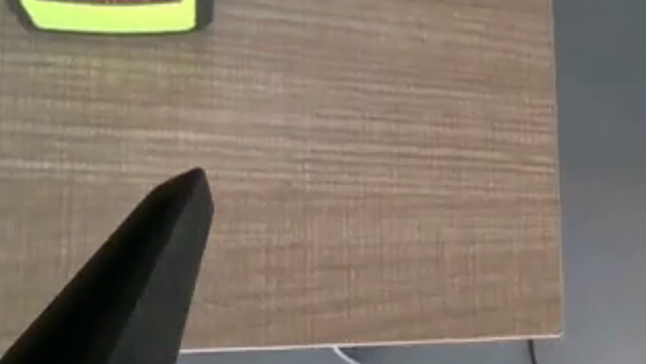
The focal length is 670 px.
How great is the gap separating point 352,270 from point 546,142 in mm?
99

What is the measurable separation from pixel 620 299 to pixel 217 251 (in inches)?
40.21

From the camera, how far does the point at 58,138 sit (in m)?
0.24

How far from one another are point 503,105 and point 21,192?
17.9 cm

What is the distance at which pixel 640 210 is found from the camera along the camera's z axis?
1126 millimetres

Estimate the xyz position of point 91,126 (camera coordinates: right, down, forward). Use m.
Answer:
(-0.077, -0.018, 0.243)

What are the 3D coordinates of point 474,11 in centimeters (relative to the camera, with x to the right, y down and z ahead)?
(6.4, -7.1, 27.7)

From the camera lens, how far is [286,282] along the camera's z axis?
243mm

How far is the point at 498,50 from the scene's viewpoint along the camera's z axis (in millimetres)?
276

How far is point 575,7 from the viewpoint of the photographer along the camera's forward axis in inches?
46.28

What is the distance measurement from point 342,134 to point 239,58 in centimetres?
4.6

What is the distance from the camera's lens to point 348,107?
0.853 ft

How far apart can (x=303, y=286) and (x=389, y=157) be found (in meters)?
0.06

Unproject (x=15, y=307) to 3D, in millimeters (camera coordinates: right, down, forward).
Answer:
(-97, 41, 229)

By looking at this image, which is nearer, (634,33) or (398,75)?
(398,75)

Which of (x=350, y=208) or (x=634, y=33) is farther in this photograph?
(x=634, y=33)

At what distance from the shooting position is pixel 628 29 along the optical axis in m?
1.19

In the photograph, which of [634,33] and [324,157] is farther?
[634,33]

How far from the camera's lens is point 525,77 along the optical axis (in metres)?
0.28

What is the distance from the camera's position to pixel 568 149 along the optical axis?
1123mm

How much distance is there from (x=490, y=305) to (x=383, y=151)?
73 mm
